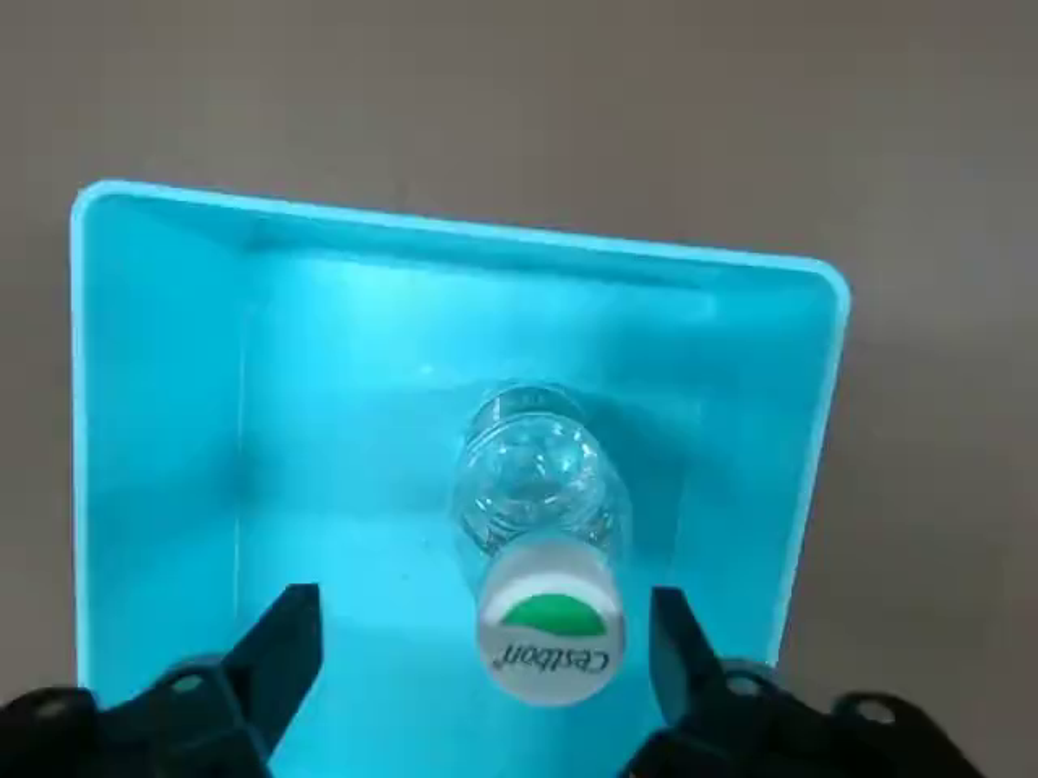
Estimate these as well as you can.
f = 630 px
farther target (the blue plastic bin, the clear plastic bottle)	blue plastic bin
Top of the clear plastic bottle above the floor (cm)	18.1
